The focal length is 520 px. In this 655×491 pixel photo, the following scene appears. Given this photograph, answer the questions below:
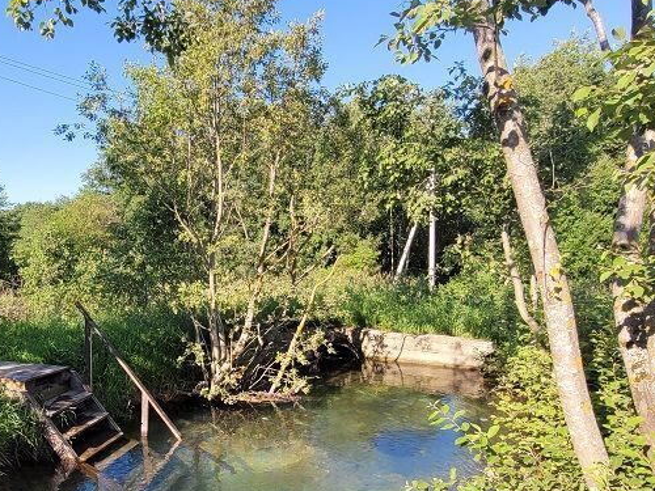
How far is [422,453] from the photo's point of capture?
770 cm

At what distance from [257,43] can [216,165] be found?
2.12 meters

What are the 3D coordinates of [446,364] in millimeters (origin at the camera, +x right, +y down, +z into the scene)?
(2502, 2634, 12764)

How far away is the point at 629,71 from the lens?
2216mm

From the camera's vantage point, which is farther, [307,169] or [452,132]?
[307,169]

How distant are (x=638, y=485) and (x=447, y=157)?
438 centimetres

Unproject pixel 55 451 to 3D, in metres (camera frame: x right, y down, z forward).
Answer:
(-3.59, 2.70, 6.56)

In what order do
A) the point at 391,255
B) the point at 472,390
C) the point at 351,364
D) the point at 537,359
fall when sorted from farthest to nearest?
the point at 391,255, the point at 351,364, the point at 472,390, the point at 537,359

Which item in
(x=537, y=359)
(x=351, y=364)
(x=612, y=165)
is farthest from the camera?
(x=351, y=364)

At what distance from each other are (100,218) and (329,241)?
53.5ft

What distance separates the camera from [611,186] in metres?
14.2

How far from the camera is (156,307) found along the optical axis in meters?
10.5

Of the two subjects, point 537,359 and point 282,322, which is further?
point 282,322

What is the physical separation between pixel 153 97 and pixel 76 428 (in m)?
5.02

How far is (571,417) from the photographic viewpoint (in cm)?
301

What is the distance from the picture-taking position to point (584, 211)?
683 inches

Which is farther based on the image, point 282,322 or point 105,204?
point 105,204

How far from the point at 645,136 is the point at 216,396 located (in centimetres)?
819

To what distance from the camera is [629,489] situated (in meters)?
3.15

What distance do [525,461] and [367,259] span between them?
13.9 metres

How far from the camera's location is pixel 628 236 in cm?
337

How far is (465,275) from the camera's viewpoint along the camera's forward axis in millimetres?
16750

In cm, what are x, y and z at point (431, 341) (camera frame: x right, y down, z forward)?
(224, 216, 1300)
